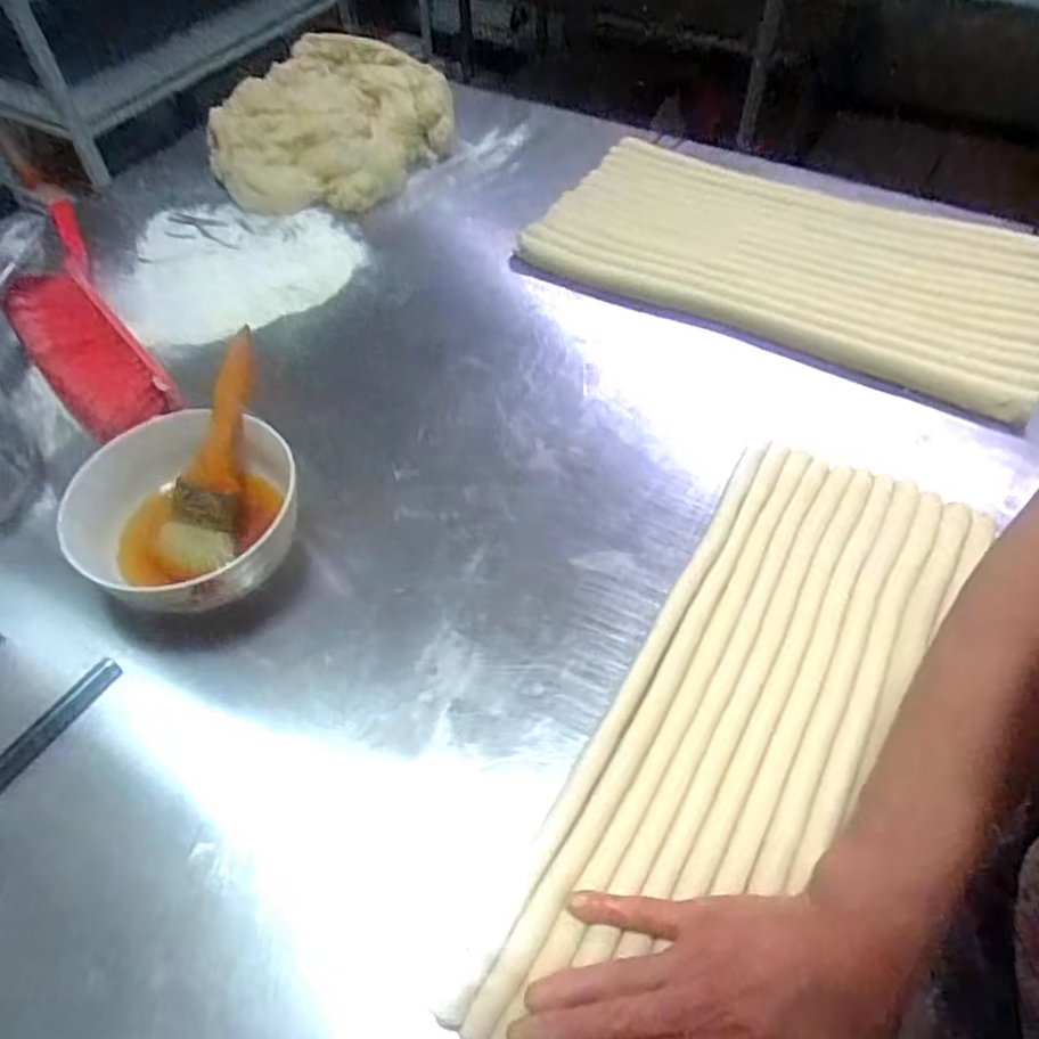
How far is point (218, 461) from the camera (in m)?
0.521
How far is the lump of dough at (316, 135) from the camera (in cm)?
81.2
